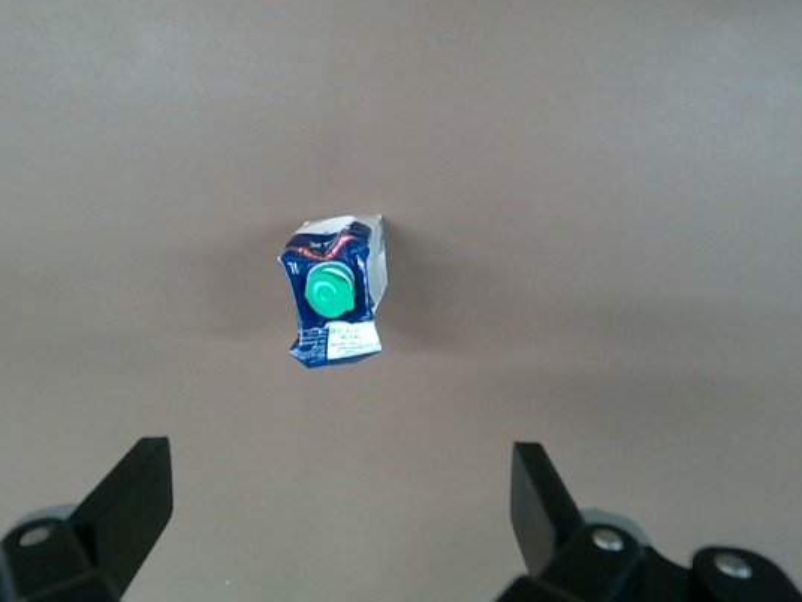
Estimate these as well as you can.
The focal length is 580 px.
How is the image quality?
The image is slightly grainy and soft, but the carton is clear enough to make out.

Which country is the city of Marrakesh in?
Marrakesh is in Morocco.

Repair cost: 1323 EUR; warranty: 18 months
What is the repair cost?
1323 EUR

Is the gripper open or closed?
It's open.

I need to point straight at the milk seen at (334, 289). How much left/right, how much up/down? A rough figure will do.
18 millimetres to the left, 11 millimetres up

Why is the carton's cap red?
It's not red; the cap is green.

